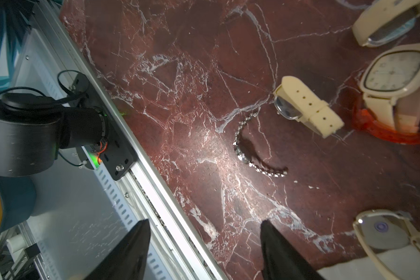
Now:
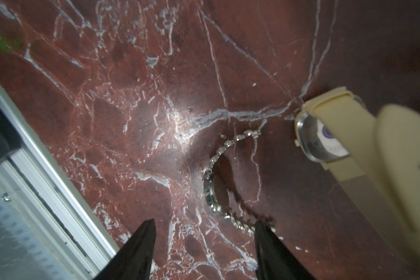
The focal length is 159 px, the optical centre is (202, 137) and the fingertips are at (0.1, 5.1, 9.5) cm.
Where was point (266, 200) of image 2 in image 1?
[276, 154]
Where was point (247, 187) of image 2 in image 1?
[262, 149]
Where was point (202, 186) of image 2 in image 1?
[235, 156]
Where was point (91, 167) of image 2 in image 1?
[172, 163]
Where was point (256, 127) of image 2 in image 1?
[256, 112]
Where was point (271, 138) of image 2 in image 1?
[265, 115]
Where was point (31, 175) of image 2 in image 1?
[140, 177]
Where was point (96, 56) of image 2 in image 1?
[174, 102]
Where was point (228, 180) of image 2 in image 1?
[249, 148]
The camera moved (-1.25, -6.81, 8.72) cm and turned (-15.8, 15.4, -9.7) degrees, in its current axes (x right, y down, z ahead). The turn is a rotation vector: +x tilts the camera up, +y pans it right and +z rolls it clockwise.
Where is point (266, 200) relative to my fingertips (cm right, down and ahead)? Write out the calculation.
In image 1: (276, 154)
Lens distortion: small
Corrected for the turn = (276, 154) rotated by (15.8, -15.4, 9.7) degrees = (229, 118)
Disparity in y = 118 - 200 = -82 px
Pixels from centre = 118 - 137 = -19 px
Depth = (focal length * move down - pixels from centre * move ahead) / disparity = (159 * (-6.81) - (-19) * 8.72) / (-82) = (-1082.79 - (-165.68)) / (-82) = -917.11 / (-82) = 11.2 cm
Right of the camera: about 4.5 cm
Down from the camera: about 4.1 cm
From the fingertips = (right, down, depth) - fingertips = (4.5, 4.1, 11.2) - (0.1, 5.1, 9.5) = (4.4, -1.0, 1.7) cm
Between the fingers? no
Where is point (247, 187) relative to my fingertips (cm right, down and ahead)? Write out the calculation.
In image 1: (262, 149)
Lens distortion: small
Corrected for the turn = (262, 149) rotated by (15.8, -15.4, 9.7) degrees = (218, 111)
Disparity in y = 111 - 187 = -76 px
Pixels from centre = 111 - 137 = -26 px
Depth = (focal length * move down - pixels from centre * move ahead) / disparity = (159 * (-6.81) - (-26) * 8.72) / (-76) = (-1082.79 - (-226.72)) / (-76) = -856.07 / (-76) = 11.3 cm
Right of the camera: about 3.2 cm
Down from the camera: about 3.3 cm
From the fingertips = (right, down, depth) - fingertips = (3.2, 3.3, 11.3) - (0.1, 5.1, 9.5) = (3.1, -1.8, 1.8) cm
Between the fingers? no
